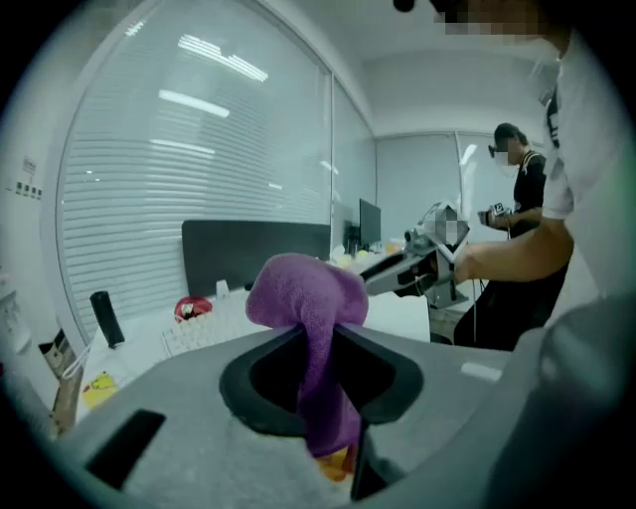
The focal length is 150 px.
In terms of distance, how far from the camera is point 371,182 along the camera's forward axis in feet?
5.799

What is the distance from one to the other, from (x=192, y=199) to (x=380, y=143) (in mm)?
2422

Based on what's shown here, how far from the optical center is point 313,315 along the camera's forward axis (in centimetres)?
9.8

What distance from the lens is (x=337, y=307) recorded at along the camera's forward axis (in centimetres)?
10.4

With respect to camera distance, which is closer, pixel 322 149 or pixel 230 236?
pixel 230 236

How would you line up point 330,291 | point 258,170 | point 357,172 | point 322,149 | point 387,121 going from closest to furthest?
point 330,291, point 258,170, point 322,149, point 357,172, point 387,121

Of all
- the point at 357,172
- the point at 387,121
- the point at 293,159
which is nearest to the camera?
the point at 293,159

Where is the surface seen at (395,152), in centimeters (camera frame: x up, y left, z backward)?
(140.8, -107.8, -174.3)

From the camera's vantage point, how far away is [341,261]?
87.1 cm

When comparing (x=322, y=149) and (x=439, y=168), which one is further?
(x=439, y=168)

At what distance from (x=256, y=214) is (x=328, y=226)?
487mm

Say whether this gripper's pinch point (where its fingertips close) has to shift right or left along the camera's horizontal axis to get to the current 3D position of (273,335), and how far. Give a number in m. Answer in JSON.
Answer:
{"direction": "left", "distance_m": 0.033}

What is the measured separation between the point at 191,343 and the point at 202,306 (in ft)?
0.501

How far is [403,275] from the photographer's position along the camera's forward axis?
19.4cm

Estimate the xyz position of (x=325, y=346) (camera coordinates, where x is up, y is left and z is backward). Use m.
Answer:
(-0.062, -0.005, -0.089)

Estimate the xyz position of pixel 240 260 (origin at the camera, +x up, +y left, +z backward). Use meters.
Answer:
(-0.029, 0.270, -0.491)

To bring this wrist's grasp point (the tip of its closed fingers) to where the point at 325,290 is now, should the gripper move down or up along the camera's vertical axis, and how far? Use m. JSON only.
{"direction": "up", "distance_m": 0.026}

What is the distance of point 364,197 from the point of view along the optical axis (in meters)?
1.589

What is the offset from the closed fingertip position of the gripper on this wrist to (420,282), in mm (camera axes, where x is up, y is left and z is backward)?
(3, -162, -108)

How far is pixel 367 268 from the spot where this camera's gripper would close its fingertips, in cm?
20.2

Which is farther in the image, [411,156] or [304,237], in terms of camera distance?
[411,156]

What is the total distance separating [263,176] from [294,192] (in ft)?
0.640

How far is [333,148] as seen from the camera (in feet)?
3.213

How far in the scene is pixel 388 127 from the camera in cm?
165.3

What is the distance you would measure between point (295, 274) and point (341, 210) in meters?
1.144

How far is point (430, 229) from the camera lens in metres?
0.179

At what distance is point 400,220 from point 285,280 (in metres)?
2.137
